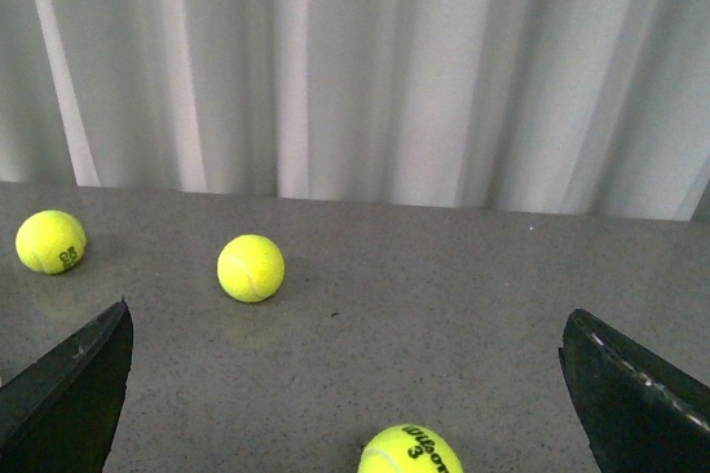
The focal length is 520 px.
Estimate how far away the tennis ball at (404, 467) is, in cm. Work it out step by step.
Actual size: about 6.4 cm
Edge pixels: (358, 467), (461, 467)
Size in the image = 461 - 358 = 103 px
Depth = focal length * actual size / size in the image = 520 * 6.4 / 103 = 32.3 cm
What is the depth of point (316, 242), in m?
0.633
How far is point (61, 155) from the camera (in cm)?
75.4
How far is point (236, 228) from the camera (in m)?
0.658
